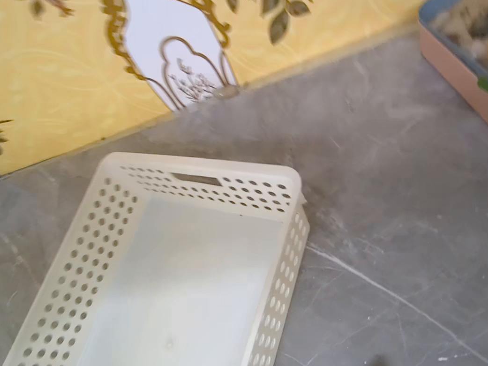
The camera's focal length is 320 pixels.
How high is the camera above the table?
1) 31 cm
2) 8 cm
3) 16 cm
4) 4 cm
1

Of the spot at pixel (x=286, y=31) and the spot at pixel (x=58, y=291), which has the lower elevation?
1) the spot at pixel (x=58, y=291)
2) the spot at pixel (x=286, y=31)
2

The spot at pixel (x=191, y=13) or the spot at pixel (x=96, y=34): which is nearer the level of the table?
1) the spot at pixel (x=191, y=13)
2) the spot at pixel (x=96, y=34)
1

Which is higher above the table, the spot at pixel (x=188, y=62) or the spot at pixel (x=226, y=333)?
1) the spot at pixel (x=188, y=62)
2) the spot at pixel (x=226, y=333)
1

